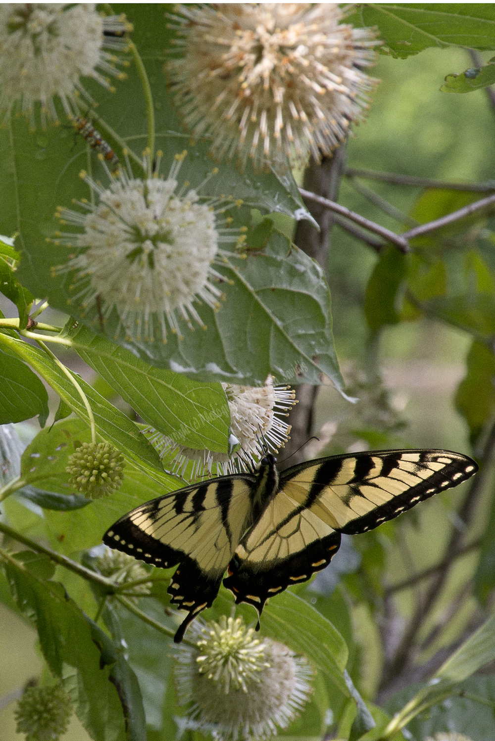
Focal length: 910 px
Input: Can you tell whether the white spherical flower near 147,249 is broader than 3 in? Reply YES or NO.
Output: NO
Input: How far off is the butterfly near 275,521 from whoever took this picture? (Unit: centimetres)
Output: about 24.0 cm
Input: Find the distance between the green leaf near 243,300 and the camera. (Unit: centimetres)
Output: about 16.8 cm
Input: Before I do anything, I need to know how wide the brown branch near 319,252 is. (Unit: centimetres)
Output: about 1.3 cm
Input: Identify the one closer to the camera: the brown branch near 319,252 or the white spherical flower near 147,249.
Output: the white spherical flower
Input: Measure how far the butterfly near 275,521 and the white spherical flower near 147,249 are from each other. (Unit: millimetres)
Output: about 106 mm
